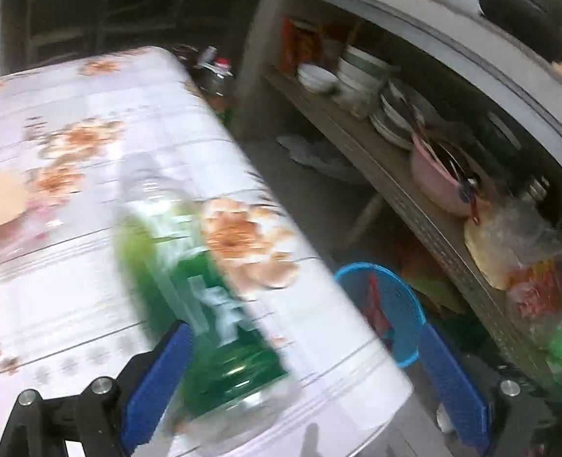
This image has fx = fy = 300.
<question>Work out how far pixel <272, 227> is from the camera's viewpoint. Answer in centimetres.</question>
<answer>Around 29.0 cm.</answer>
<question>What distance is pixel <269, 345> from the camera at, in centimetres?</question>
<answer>Around 15.3 cm.</answer>
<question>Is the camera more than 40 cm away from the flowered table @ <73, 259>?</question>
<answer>No.</answer>
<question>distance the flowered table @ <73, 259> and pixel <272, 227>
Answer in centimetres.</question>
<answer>Around 18.7 cm.</answer>
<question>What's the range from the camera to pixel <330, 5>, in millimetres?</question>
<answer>Around 838 mm.</answer>
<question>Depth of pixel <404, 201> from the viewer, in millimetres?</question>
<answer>Around 646 mm.</answer>
